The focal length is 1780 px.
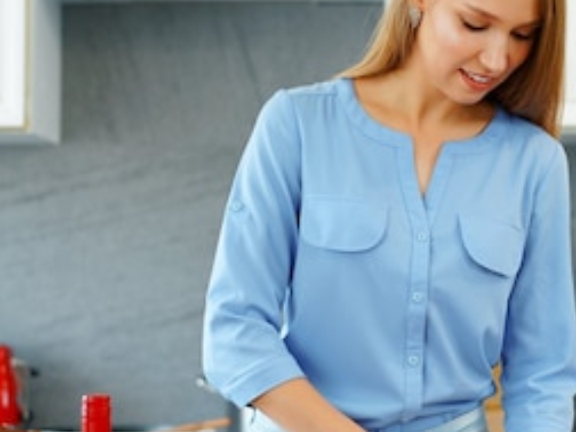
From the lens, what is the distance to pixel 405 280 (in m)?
2.04

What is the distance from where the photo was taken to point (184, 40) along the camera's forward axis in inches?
148

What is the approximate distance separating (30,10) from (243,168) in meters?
1.50

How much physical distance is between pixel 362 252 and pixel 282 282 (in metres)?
0.10

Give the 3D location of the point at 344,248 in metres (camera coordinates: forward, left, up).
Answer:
(2.02, -0.06, -0.04)

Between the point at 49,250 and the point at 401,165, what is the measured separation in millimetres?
1836

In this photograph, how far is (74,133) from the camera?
378 cm

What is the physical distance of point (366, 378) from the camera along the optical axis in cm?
203

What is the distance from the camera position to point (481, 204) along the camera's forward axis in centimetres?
206

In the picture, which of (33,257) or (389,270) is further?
(33,257)

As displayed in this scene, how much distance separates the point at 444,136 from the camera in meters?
2.10

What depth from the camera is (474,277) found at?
206 cm

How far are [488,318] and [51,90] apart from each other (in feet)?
5.86

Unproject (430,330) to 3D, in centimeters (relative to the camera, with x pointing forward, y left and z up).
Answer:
(205, -16, -13)

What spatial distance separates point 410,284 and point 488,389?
0.17 meters

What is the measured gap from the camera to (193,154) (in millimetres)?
3769

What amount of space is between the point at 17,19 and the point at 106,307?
2.19 feet

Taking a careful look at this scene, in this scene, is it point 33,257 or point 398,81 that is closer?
point 398,81

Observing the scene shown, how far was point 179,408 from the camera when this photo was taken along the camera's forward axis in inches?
147

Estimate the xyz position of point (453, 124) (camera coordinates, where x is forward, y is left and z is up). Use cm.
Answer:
(210, -20, 11)

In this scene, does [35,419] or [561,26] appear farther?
[35,419]
